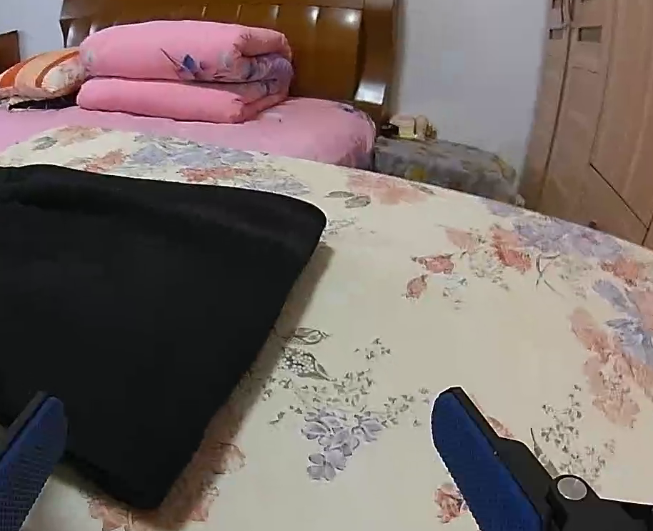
**Tell me the distance between point (285, 108) and point (495, 129). I need it in cm. Reply in plain English.**
Close to 88.2cm.

**Tell me the distance from the camera to point (149, 51). I need it in cm. Reply in plain English.**
Looks like 119.4cm.

**how far is point (149, 51) from point (261, 195) in real life
I need it in cm. Reply in plain English.**
Just about 114.6cm.

**Distance of point (265, 240) from the lens? I need it in cm. Reply in plain English.**
Around 30.0cm.

**Based on this photo, what's the distance between point (320, 520) and point (265, 240)? I need it in cm. Reply in plain English.**
18.5cm or so.

**Distance of point (285, 108) from camera < 70cm? Answer yes or no.**
No

**Tell me which of point (320, 520) and point (254, 306) is more distant from the lens. Reply in plain English.**
Point (254, 306) is more distant.

**What is the depth value of point (495, 129)? I need it in cm. Reply in plain English.**
Somewhere near 168.8cm.

